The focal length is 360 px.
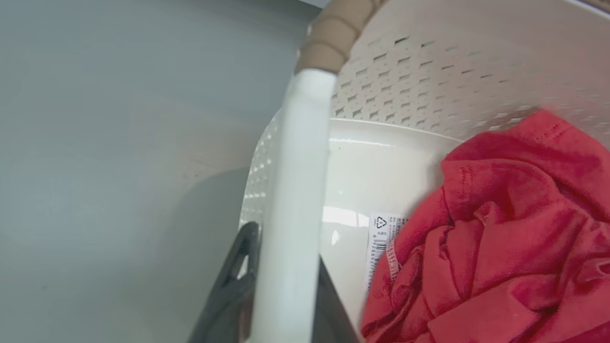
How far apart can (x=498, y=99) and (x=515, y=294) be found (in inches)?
4.30

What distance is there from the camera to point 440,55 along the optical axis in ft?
0.587

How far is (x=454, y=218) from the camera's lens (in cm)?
23.5

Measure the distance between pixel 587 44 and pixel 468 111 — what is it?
7.1 centimetres

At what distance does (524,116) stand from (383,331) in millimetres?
154

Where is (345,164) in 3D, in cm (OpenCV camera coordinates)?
(2.7, -0.4, 24.2)

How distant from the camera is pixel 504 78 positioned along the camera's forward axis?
0.199 metres

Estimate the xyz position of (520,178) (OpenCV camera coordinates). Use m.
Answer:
(0.127, 0.005, 0.222)

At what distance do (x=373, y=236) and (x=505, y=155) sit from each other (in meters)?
0.094

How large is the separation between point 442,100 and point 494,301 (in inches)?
4.52

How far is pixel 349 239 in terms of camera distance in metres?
0.232

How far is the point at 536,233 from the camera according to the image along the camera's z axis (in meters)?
0.197

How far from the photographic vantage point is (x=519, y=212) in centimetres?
21.1

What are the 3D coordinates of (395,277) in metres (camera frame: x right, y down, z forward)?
(0.057, 0.067, 0.222)

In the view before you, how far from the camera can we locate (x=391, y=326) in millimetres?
208

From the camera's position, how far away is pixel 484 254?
7.84 inches

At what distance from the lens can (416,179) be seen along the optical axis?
10.15 inches

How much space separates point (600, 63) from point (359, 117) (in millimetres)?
115

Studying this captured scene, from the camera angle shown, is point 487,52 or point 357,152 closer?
point 487,52

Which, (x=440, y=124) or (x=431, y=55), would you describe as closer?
(x=431, y=55)
